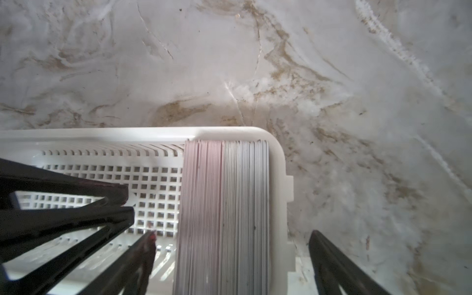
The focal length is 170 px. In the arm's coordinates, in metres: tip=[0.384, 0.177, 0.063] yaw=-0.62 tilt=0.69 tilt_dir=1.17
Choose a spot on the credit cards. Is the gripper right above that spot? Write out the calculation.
Credit cards: pixel (221, 204)
Going straight down, the gripper lands at: (233, 241)
Error right in the image ≈ -0.004 m
Error up in the image ≈ 0.019 m
Image right, in the arm's axes = (cos(yaw), sin(yaw)) = (cos(-0.62), sin(-0.62)) = (0.814, -0.581)
Image up, in the arm's axes = (-sin(yaw), cos(yaw)) = (0.581, 0.814)
Move = error right * image right + error up * image up = -0.004 * (0.814, -0.581) + 0.019 * (0.581, 0.814) = (0.008, 0.018) m
New position = tip + move = (0.384, 0.177) + (0.008, 0.018) = (0.392, 0.195) m
Length of the move = sqrt(0.008^2 + 0.018^2) = 0.01970 m
Lined up (within 0.02 m)? 0.01970 < 0.02, so yes
